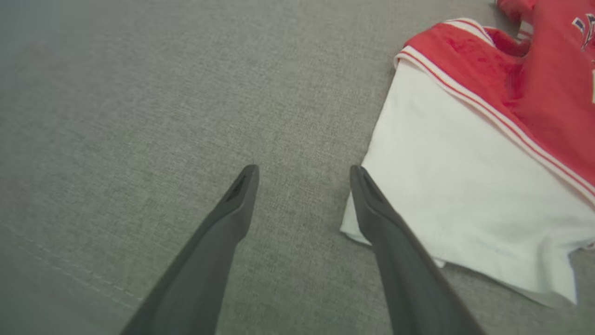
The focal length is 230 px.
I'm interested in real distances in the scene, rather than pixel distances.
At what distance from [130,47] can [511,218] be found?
0.26m

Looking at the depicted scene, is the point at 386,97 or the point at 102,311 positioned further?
the point at 386,97

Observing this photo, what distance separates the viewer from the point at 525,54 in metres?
0.17

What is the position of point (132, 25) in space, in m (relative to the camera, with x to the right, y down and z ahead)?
(-0.126, -0.103, 0.168)

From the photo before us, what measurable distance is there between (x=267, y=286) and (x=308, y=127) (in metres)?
0.09

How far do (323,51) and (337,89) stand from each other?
0.126 ft

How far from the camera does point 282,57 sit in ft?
0.53

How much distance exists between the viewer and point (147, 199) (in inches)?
4.45

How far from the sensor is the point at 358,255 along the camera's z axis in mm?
111

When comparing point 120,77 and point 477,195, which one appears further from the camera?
point 120,77

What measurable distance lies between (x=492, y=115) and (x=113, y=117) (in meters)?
0.23

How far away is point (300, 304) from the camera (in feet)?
0.33

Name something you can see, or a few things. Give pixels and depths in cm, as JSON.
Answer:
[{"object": "white sleeve", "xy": [465, 185], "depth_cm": 12.4}]

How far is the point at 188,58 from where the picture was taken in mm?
155

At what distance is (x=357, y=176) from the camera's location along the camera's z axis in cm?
9.7

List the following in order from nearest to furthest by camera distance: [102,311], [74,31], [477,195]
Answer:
1. [102,311]
2. [477,195]
3. [74,31]

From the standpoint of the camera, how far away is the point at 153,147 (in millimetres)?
123

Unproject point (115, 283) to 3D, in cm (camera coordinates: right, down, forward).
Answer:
(-8.3, 5.6, 9.9)
